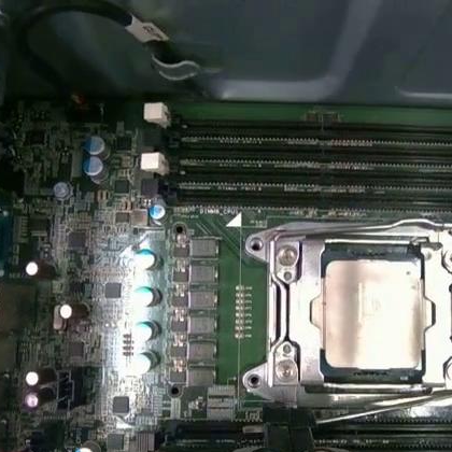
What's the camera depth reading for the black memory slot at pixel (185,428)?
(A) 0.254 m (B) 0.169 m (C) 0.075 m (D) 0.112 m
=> (B)
